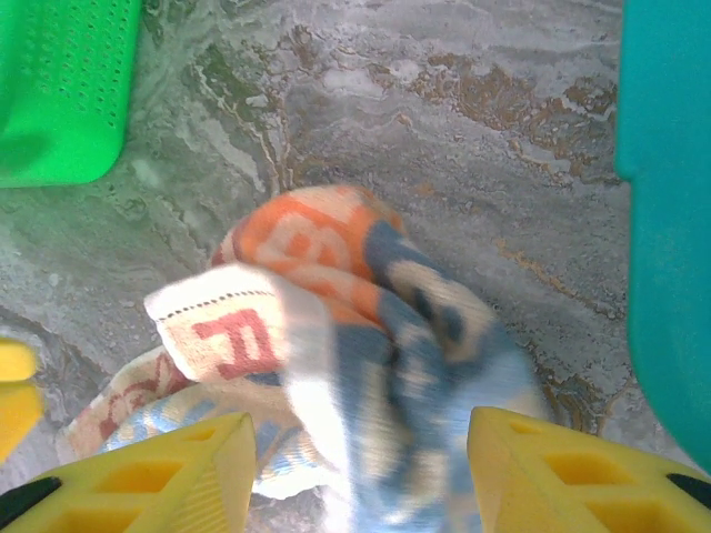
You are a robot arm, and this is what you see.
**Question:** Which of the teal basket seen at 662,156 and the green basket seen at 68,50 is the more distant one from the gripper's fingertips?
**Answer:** The green basket

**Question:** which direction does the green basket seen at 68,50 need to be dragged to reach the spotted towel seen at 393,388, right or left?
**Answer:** Right

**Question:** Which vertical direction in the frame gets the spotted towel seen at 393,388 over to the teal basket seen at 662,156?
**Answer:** Up

